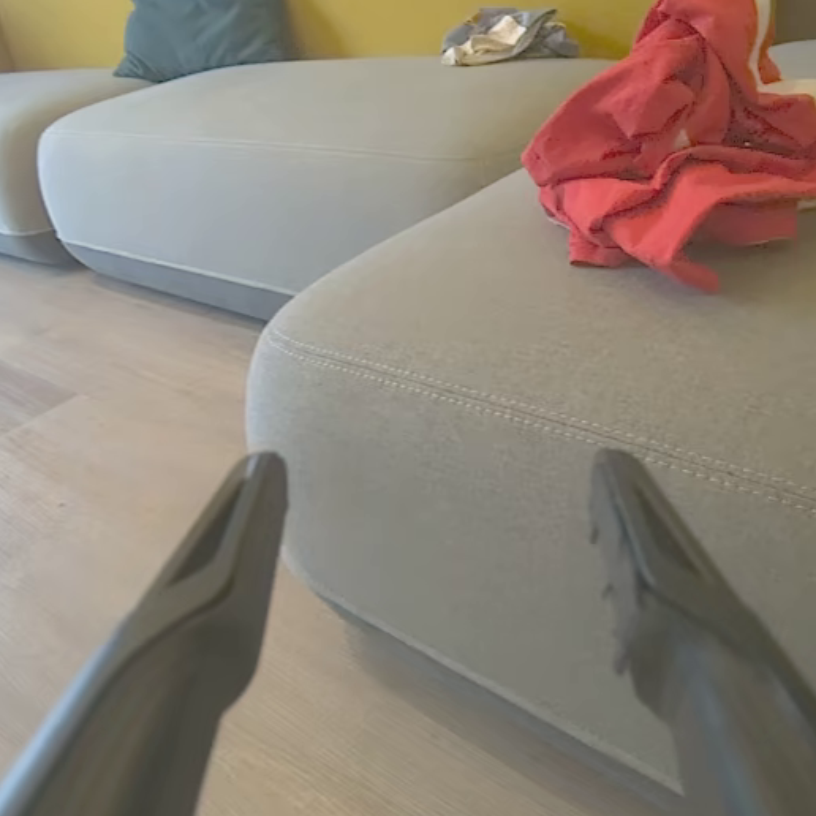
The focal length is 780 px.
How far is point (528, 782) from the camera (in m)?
0.595
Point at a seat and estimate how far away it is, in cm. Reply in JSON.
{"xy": [717, 358], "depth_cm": 41.0}
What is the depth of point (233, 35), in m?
1.636
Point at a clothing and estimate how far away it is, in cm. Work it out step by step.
Pixel: (702, 135)
Edges: (567, 249), (785, 83)
Span in pixels = sqrt((785 - 567)**2 + (249 - 83)**2) = 274 px
True span ~ 16.6 cm
Distance from the camera = focal length * true span / span in pixels = 780 * 16.6 / 274 = 47.3 cm
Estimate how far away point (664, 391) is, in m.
0.402
